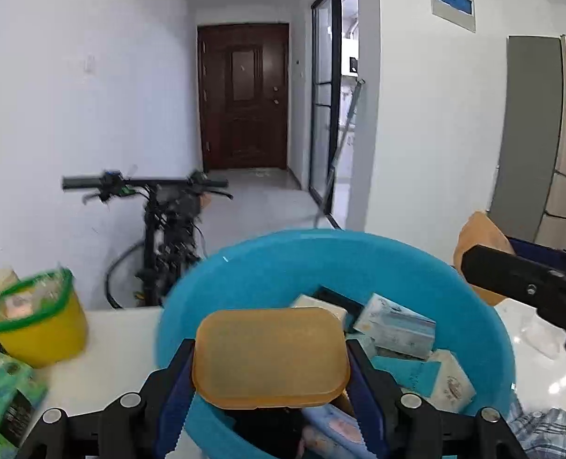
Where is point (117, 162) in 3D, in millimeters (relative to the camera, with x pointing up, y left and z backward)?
(353, 795, -1207)

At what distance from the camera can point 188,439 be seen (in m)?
0.206

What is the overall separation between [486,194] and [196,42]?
3.731 meters

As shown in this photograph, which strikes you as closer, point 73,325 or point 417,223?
point 73,325

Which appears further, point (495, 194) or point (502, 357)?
point (495, 194)

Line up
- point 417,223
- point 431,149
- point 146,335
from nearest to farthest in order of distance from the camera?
point 146,335
point 431,149
point 417,223

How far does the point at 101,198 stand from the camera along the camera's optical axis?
60.3cm

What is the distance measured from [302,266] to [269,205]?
2600 millimetres

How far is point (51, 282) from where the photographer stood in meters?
0.261

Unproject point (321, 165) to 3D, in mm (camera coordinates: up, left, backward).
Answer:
(675, -398, -2912)

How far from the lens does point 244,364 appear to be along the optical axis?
97 millimetres

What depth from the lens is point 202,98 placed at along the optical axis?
3533 mm

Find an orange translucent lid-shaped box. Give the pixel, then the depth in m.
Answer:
(271,356), 0.100 m

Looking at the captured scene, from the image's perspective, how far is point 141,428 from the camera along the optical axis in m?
0.057

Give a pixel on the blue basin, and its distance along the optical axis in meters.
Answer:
(252, 259), 0.356 meters

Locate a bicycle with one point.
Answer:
(164, 217)

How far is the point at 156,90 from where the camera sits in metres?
1.760

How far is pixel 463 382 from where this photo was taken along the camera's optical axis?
0.184m

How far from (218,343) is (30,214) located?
2.749 ft

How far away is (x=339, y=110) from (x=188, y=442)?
97.96 inches
